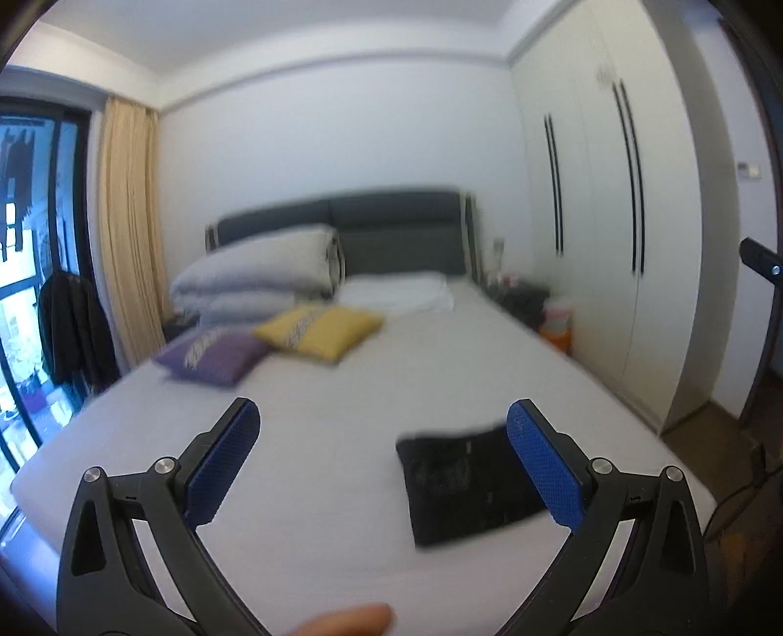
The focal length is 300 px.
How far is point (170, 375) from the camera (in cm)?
107.4
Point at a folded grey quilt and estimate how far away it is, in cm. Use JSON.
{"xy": [255, 279], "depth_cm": 155.6}
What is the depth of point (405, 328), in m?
1.462
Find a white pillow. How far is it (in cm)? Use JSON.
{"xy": [397, 291], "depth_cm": 185.1}
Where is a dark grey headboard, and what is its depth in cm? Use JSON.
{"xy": [392, 230], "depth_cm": 213.3}
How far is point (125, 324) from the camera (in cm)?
167.8
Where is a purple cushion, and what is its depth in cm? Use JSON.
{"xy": [211, 352], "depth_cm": 100.4}
